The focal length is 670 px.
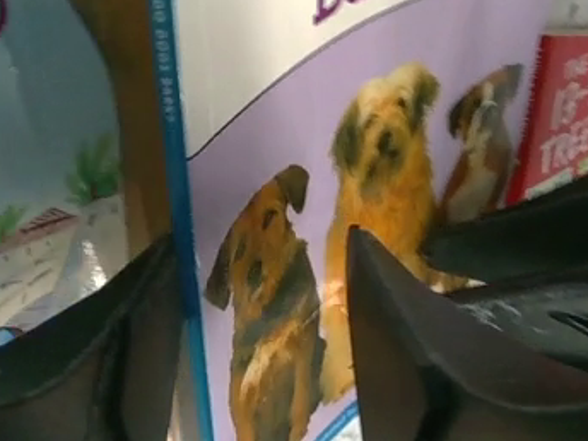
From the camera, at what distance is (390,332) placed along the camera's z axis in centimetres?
9.2

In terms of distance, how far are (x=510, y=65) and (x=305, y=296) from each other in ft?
0.352

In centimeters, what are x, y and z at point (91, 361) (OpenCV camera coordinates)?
(-2.4, 1.7, 8.0)

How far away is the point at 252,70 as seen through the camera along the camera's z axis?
0.142m

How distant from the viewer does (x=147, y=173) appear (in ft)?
0.518

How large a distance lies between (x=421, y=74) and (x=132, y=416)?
132 mm

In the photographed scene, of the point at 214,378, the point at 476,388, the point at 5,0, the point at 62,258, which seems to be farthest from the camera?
the point at 214,378

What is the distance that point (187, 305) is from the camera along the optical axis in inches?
6.02

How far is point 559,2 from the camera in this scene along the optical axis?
0.285m

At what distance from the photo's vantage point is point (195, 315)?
0.158 m

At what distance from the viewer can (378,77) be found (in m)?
0.177

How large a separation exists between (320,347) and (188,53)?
4.53 inches

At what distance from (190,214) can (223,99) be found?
2.6 centimetres

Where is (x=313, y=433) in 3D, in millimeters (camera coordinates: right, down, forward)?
(6, 71, 232)

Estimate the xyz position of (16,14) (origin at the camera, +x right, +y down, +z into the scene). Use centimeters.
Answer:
(-5.4, -4.0, 12.5)

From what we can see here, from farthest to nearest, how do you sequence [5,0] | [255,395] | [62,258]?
[255,395] > [62,258] > [5,0]

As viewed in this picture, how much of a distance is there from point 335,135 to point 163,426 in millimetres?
87

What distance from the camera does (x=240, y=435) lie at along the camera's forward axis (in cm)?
19.5

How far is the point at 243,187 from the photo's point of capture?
0.508 feet

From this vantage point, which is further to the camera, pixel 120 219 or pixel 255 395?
pixel 255 395

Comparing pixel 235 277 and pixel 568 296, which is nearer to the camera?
pixel 235 277

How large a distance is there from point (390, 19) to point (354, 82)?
1.9cm

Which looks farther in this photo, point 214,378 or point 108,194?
point 214,378
